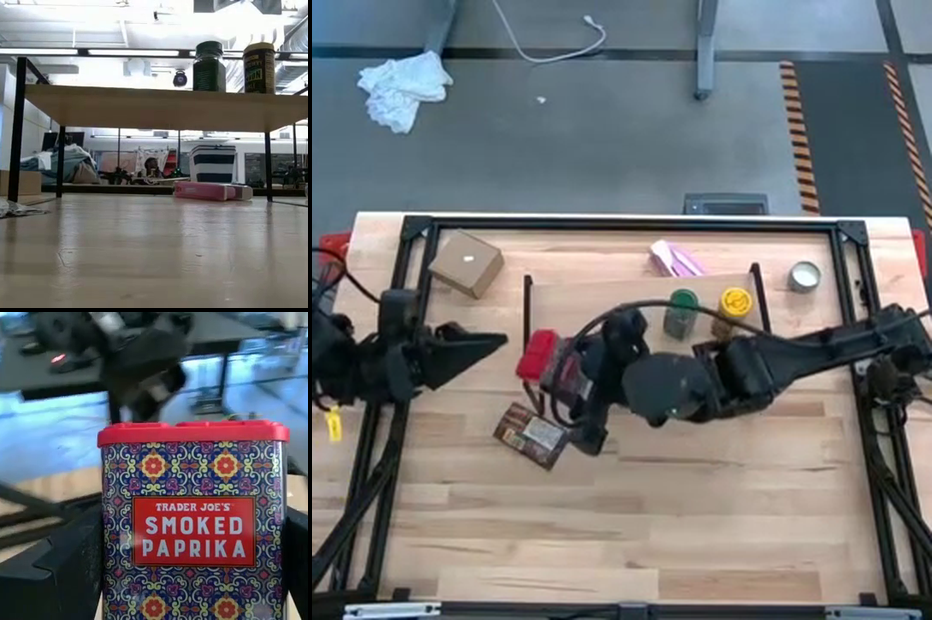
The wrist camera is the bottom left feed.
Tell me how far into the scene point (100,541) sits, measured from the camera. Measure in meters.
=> 0.086 m
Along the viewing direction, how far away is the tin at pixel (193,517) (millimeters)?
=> 81 mm
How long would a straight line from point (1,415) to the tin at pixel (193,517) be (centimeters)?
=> 311.4 cm
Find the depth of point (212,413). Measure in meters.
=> 2.589 m
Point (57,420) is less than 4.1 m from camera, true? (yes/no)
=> yes
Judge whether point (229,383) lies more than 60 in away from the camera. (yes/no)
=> yes
